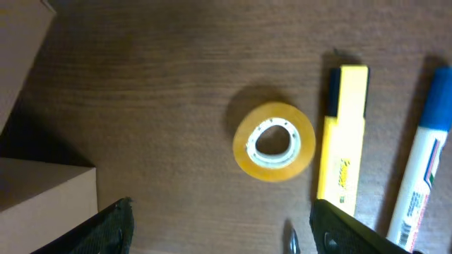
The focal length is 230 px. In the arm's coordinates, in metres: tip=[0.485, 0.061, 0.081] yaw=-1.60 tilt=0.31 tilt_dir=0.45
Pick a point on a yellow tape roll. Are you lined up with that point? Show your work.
Yellow tape roll: pixel (273, 168)
Going straight down, the gripper lands at: (238, 159)
Offset right in the picture: about 0.024 m
Offset up in the picture: about -0.005 m
Picture right, in the arm's axes = (cos(yaw), sin(yaw)) = (cos(-1.60), sin(-1.60)) = (-0.029, -1.000)
Picture up, in the arm's axes = (-sin(yaw), cos(yaw)) = (1.000, -0.029)
Move = offset right * picture right + offset up * picture up = 0.024 * (-0.029, -1.000) + (-0.005) * (1.000, -0.029) = (-0.006, -0.024) m
New position = tip + move = (0.485, 0.061) + (-0.006, -0.024) = (0.479, 0.037) m
Distance to move = sqrt((-0.006)^2 + (-0.024)^2) = 0.025 m
Lined up (within 0.02 m)? 0.025 >= 0.02, so no
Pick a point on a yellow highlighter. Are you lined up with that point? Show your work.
Yellow highlighter: pixel (344, 118)
Going straight down, the gripper lands at: (238, 159)
Offset right in the picture: about 0.069 m
Offset up in the picture: about 0.030 m
Picture right, in the arm's axes = (cos(yaw), sin(yaw)) = (cos(-1.60), sin(-1.60)) = (-0.029, -1.000)
Picture up, in the arm's axes = (-sin(yaw), cos(yaw)) = (1.000, -0.029)
Move = offset right * picture right + offset up * picture up = 0.069 * (-0.029, -1.000) + 0.030 * (1.000, -0.029) = (0.028, -0.070) m
New position = tip + move = (0.485, 0.061) + (0.028, -0.070) = (0.513, -0.009) m
Distance to move = sqrt(0.028^2 + (-0.070)^2) = 0.075 m
Lined up (within 0.02 m)? 0.075 >= 0.02, so no
